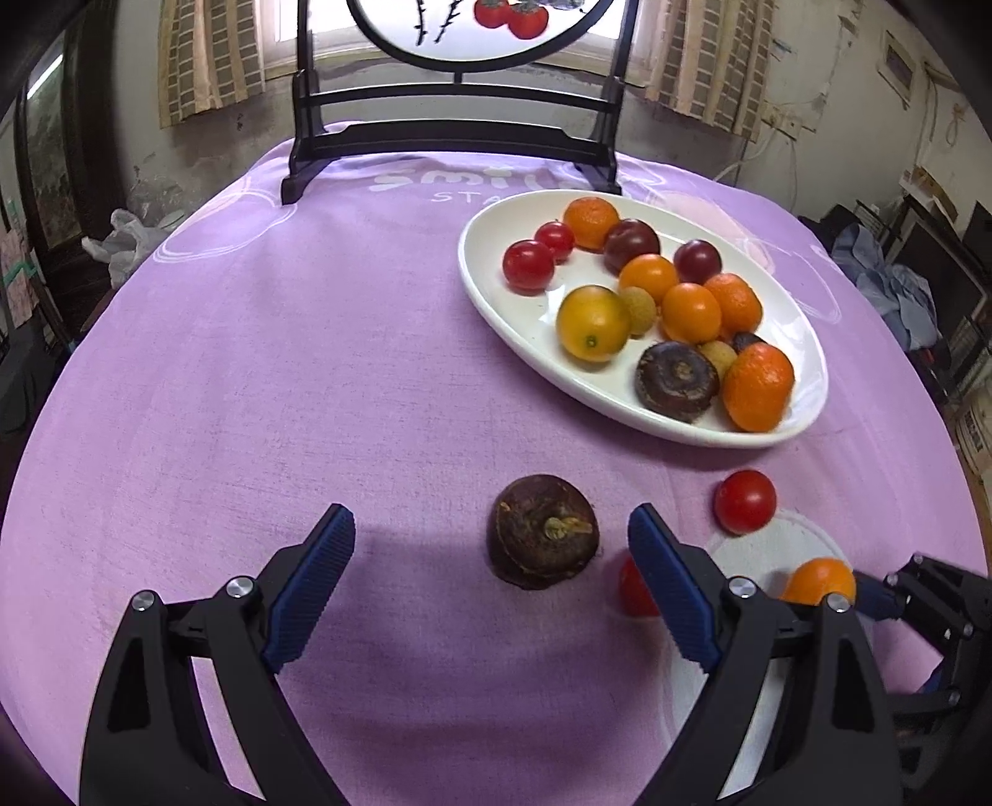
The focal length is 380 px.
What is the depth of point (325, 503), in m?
0.139
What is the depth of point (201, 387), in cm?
16.2
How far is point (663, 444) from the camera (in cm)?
17.1
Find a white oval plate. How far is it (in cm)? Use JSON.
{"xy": [583, 384], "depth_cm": 14.4}
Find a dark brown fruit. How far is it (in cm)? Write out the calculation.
Pixel: (542, 535)
Edges: (487, 544), (595, 518)
Size in pixels = √((595 - 487)² + (544 - 518)²) = 111 px
Physical size ≈ 3.9 cm
Depth = focal length · physical size / size in pixels = 380 · 3.9 / 111 = 13.4 cm
